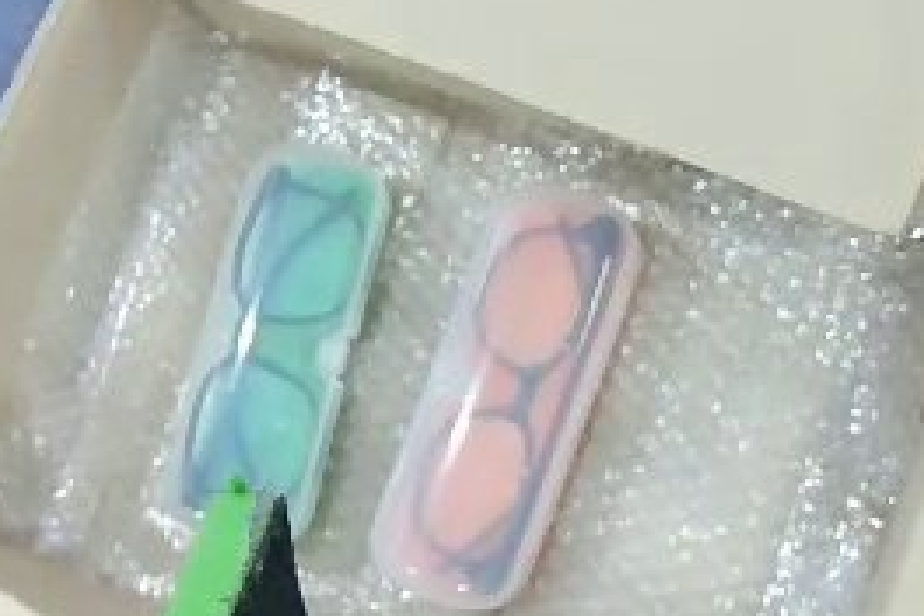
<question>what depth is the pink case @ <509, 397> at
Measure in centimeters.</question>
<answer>about 49.0cm</answer>
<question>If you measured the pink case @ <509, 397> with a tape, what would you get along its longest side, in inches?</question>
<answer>about 6.7in</answer>
